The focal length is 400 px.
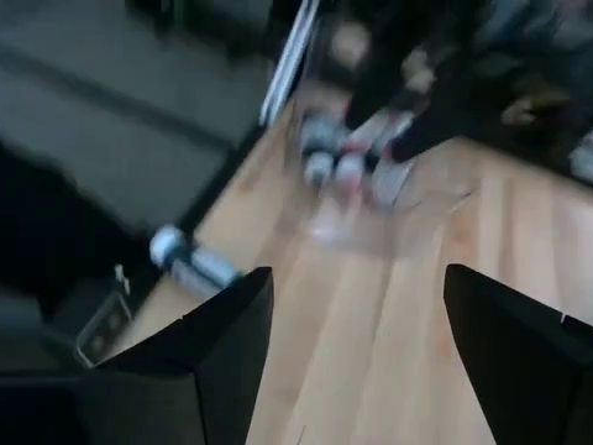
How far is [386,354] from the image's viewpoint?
337 millimetres

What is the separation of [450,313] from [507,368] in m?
0.03

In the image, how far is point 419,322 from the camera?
1.180ft

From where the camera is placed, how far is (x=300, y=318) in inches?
13.64

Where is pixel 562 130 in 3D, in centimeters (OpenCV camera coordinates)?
(35.1, -12.1, 49.8)

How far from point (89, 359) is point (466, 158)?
1.541 ft

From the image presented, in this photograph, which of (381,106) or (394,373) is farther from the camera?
(394,373)

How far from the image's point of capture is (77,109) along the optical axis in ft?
4.67

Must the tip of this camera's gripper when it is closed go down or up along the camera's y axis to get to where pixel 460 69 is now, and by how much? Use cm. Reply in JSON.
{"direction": "up", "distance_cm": 10.3}

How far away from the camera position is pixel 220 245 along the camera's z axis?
14.90 inches

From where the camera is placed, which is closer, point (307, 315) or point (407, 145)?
point (407, 145)

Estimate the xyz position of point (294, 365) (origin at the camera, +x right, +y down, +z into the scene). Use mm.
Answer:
(-1, 113, 321)

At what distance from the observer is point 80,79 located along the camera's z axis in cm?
153.9

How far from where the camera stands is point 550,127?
51.3 cm

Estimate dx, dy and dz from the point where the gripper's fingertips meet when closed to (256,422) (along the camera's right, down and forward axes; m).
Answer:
(-0.048, 0.126, 0.185)

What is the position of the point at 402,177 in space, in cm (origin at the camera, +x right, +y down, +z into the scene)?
(11.5, -4.9, 42.9)

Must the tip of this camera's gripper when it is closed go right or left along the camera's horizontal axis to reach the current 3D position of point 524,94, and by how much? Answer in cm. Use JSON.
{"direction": "right", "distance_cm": 11.2}

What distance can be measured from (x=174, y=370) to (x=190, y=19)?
0.63 metres

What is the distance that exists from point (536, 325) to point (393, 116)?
0.48m

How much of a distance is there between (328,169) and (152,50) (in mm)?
1603

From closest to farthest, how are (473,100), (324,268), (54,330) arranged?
1. (473,100)
2. (54,330)
3. (324,268)

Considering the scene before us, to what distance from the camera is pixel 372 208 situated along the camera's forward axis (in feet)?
1.43

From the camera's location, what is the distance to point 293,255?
1.261 ft

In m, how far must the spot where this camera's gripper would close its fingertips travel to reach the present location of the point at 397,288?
0.28

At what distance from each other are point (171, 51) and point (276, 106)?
1.47m

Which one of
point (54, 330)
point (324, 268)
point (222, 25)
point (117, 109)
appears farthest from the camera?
point (117, 109)

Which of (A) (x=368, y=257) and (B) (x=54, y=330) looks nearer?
(B) (x=54, y=330)
